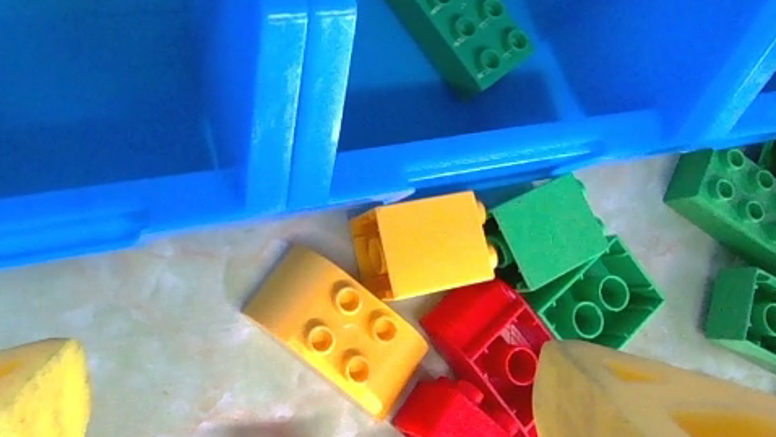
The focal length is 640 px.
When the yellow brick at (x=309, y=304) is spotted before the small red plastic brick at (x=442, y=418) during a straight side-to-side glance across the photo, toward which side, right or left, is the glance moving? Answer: Right
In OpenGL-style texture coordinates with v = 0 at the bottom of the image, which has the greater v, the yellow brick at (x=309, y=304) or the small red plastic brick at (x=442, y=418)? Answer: The yellow brick
